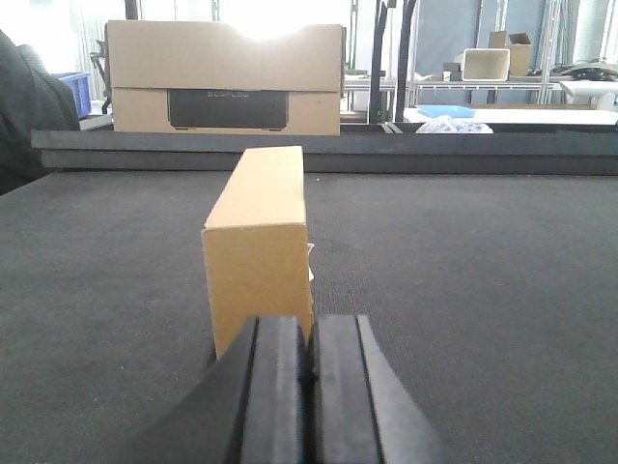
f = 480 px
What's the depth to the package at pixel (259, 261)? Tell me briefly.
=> The package at pixel (259, 261) is at a depth of 0.286 m.
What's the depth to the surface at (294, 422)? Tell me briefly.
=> The surface at (294, 422) is at a depth of 0.081 m.
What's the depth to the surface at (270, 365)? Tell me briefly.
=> The surface at (270, 365) is at a depth of 0.095 m.
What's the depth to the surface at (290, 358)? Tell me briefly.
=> The surface at (290, 358) is at a depth of 0.097 m.
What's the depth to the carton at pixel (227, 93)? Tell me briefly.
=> The carton at pixel (227, 93) is at a depth of 0.975 m.
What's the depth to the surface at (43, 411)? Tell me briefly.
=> The surface at (43, 411) is at a depth of 0.333 m.
